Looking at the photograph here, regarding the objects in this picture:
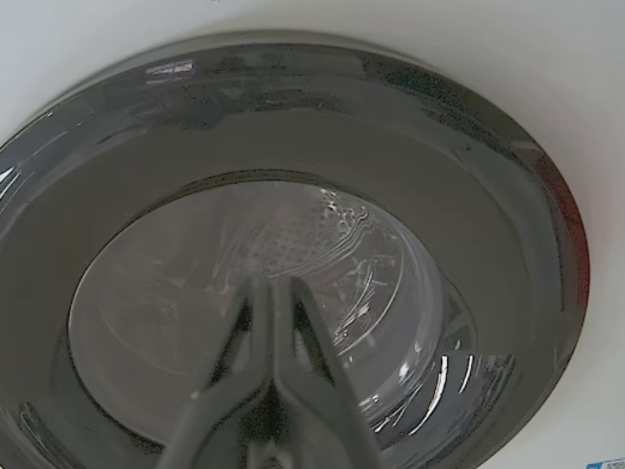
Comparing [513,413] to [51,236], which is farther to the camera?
[513,413]

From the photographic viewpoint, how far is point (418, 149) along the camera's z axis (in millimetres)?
397

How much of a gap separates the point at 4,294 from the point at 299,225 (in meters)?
0.230

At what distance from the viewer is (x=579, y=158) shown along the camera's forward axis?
18.23 inches

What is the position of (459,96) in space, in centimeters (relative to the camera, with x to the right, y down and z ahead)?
(9.2, -8.7, 37.9)

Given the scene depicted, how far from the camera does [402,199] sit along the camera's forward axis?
1.399 ft

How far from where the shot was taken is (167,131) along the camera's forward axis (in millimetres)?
361

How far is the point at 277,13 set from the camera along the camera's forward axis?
0.372 m

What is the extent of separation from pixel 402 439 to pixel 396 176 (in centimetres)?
28.3

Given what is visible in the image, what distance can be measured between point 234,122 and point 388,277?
213mm

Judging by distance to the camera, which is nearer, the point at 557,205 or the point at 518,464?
the point at 557,205

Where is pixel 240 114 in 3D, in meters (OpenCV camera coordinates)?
(-0.045, -0.075, 0.364)

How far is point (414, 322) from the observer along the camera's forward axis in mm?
521

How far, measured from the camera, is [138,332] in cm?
50.1

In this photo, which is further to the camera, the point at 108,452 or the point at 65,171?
the point at 108,452

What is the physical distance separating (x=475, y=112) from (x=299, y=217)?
0.529ft

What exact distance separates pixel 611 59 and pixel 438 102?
147 mm

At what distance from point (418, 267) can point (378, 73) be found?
7.34 inches

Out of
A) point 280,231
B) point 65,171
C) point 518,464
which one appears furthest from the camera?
point 518,464

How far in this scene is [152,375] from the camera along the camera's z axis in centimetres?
52.9

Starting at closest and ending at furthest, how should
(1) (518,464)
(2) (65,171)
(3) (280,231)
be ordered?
(2) (65,171) < (3) (280,231) < (1) (518,464)

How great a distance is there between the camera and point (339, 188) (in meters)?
0.422

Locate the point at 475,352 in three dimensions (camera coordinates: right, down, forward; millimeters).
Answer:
(137, 100, 510)
